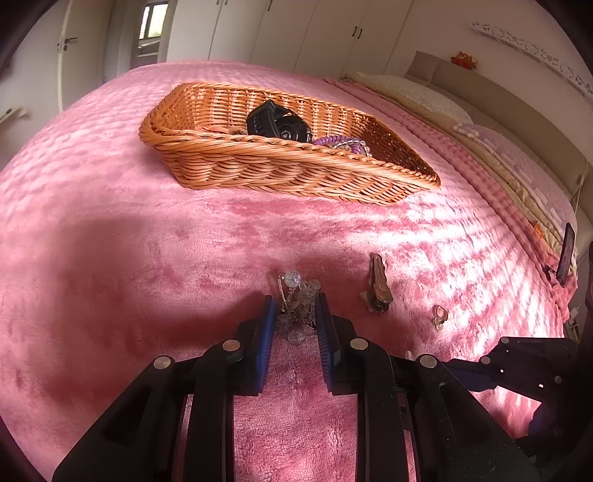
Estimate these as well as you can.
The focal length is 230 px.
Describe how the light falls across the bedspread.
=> Bright light falls in patches on the right side of the bedspread, while other parts are in shadow.
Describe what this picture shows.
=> A black two-fingered gripper is at a small clear, beaded-looking item on a pink bedspread, with other small items and a wicker basket nearby in a bedroom.
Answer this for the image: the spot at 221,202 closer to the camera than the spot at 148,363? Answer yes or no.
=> No
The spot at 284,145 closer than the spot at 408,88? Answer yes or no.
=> Yes
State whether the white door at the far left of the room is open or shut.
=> The door is open.
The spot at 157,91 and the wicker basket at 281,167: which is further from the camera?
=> The spot at 157,91
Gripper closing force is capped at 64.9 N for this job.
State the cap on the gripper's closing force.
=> 64.9 N
